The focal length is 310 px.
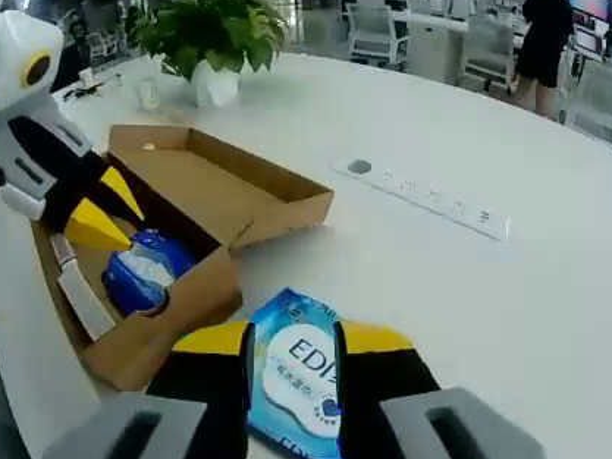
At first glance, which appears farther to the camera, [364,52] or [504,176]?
[364,52]

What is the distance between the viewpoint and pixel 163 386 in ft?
0.224

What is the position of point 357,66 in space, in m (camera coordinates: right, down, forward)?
(0.183, -0.550, 0.941)

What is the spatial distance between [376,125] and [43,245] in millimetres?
615

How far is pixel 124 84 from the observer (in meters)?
0.984

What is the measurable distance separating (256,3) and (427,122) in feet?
1.557

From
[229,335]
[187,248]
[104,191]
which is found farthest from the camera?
[187,248]

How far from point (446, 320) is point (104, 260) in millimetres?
411

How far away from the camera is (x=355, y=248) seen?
364 mm

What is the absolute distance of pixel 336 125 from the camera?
60.1cm

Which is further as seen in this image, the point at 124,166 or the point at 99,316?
the point at 124,166

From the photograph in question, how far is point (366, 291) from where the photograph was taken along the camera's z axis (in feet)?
1.049

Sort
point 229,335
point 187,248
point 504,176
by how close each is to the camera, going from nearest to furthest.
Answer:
point 229,335 < point 187,248 < point 504,176

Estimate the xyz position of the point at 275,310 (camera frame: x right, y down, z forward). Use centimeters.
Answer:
(-2.6, 7.1, 26.3)

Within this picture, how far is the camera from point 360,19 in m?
2.398

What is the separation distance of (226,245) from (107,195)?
104 millimetres

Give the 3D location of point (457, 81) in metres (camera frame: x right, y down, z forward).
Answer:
(1.543, -1.423, 2.566)

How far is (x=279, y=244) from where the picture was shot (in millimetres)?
372

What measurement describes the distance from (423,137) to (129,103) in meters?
0.842

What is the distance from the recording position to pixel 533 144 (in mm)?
543

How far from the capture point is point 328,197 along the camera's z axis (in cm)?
34.5

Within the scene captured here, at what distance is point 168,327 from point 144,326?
0.082 ft

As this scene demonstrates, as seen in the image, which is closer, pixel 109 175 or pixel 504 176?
pixel 109 175
